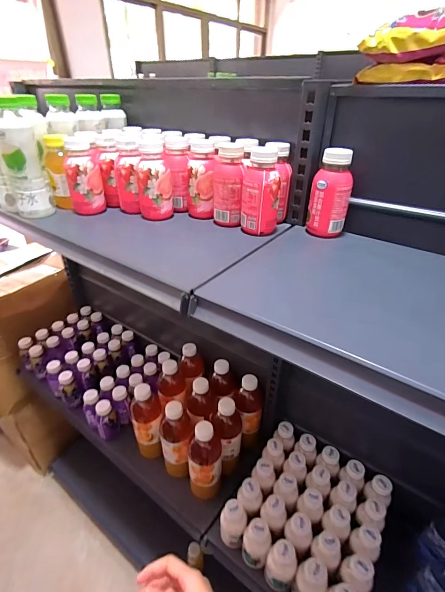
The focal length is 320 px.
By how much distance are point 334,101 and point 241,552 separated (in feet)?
2.965

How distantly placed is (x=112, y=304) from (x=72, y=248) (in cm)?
79.5

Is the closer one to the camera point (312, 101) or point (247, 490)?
point (312, 101)

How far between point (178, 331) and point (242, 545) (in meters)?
0.586

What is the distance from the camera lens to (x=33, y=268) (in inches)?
53.64

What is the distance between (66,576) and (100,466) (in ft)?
1.301

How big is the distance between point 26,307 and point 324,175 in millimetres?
1147

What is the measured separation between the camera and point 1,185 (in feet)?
1.910

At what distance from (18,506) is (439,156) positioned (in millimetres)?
2094

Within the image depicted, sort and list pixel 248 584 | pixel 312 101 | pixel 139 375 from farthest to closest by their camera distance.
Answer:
pixel 139 375 → pixel 248 584 → pixel 312 101

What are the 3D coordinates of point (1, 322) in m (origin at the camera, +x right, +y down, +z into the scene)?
(-0.785, 0.094, 1.125)

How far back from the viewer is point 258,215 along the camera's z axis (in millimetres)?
494

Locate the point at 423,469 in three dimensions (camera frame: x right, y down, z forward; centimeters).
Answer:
(46.2, 40.1, 72.9)

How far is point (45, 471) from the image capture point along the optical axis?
1541 mm

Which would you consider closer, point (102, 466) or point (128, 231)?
point (128, 231)

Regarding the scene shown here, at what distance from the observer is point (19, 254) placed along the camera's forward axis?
1.473m

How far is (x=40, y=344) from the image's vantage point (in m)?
1.118

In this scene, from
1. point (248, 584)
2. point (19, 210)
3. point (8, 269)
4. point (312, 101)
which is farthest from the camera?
point (8, 269)

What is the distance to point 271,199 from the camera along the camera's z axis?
48.5 cm

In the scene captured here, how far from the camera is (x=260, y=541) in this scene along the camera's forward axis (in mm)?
645

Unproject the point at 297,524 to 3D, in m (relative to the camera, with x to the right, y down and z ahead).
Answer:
(0.155, 0.473, 0.653)

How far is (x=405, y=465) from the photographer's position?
737 mm

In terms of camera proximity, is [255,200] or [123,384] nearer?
[255,200]
